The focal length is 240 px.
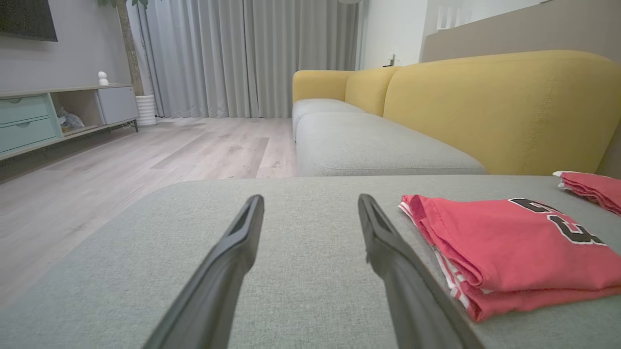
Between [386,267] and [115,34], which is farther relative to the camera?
[115,34]

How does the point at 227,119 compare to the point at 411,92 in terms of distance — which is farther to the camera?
the point at 227,119

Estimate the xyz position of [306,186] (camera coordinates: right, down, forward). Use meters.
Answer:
(-0.006, 0.003, 0.441)

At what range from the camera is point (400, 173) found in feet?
2.211

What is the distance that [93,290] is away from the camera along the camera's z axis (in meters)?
0.226

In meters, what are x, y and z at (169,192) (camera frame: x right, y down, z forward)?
(-0.265, 0.014, 0.441)

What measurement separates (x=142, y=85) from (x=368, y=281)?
3559 millimetres

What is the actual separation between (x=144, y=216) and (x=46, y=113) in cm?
195.1

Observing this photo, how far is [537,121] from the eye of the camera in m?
0.615

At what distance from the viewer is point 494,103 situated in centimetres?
73.5

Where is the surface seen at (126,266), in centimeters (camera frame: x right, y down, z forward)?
(-20.2, 9.0, 25.4)

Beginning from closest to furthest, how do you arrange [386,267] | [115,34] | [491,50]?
1. [386,267]
2. [491,50]
3. [115,34]

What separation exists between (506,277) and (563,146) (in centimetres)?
70.4

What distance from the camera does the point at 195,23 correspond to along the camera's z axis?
3.026 meters

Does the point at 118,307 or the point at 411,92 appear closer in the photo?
the point at 118,307

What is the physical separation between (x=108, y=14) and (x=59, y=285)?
11.485 ft

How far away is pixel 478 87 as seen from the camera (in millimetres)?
804

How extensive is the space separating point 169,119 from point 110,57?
0.938 m

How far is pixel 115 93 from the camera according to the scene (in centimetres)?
212.8

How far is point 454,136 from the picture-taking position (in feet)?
3.008

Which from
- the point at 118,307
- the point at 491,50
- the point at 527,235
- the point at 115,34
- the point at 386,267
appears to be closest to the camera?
the point at 386,267

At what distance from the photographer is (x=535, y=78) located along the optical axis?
2.013ft

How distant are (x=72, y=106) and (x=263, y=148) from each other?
1.683 metres
